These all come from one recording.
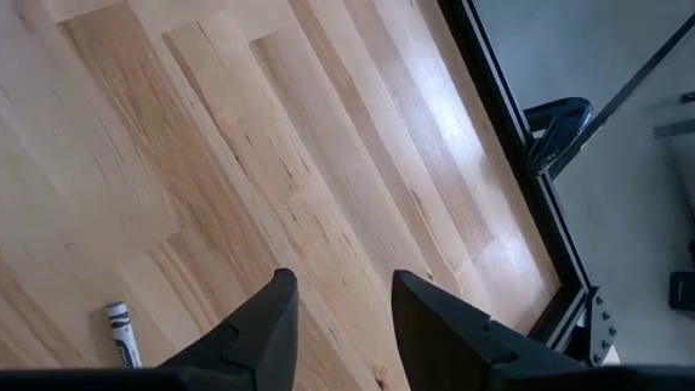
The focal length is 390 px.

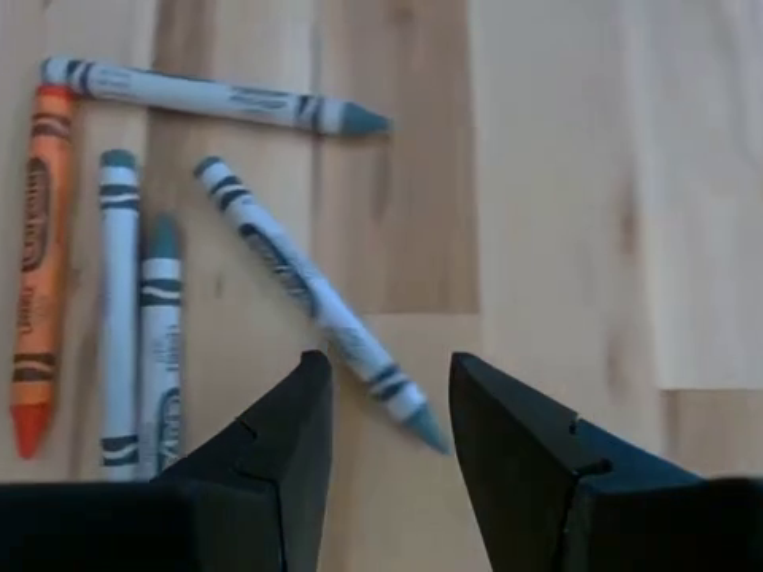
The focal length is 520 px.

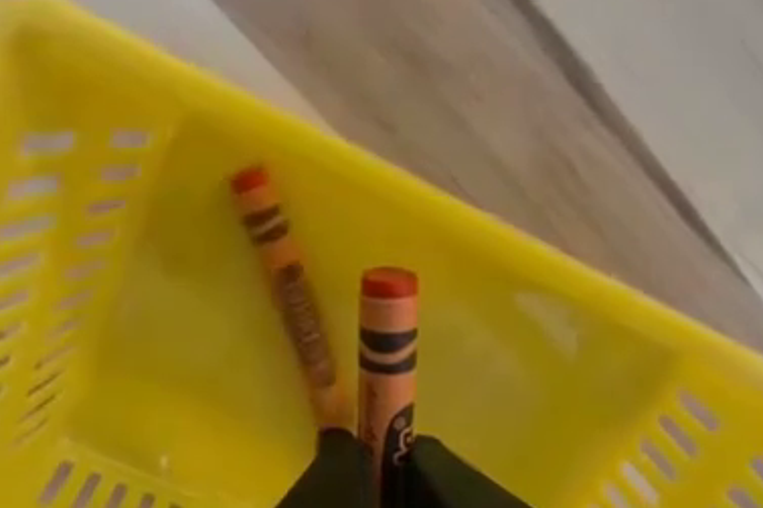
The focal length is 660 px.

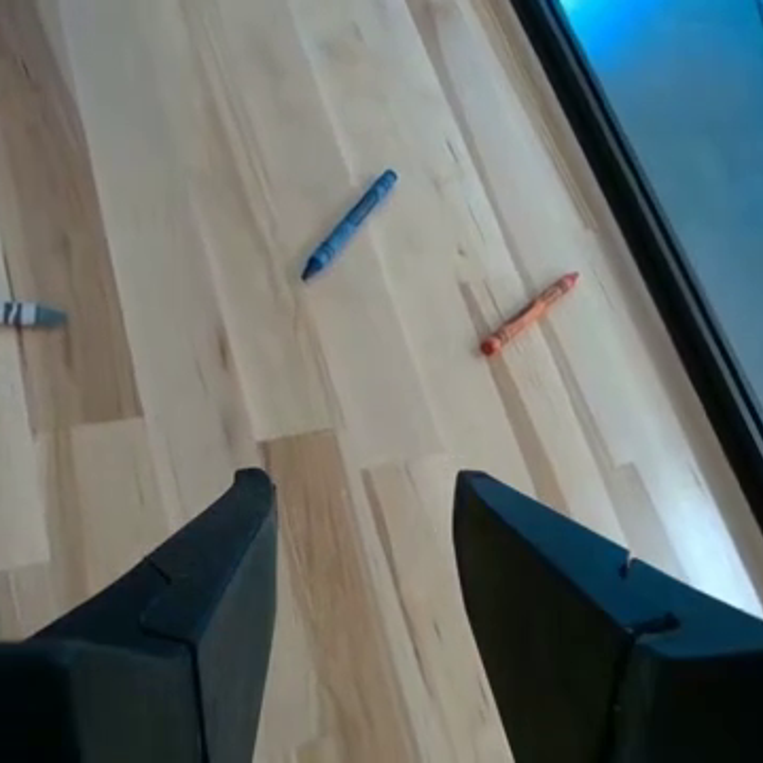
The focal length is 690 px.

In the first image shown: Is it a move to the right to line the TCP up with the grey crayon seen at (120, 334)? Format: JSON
{"result": false}
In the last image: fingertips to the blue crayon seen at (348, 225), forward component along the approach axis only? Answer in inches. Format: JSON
{"result_in": 10.4}
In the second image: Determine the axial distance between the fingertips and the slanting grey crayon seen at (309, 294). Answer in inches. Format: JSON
{"result_in": 1.0}
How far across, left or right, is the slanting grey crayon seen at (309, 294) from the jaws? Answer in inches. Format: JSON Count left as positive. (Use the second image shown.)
{"left_in": 0.8}
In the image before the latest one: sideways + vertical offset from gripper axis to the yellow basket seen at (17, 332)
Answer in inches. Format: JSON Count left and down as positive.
{"left_in": 2.7, "down_in": -0.7}
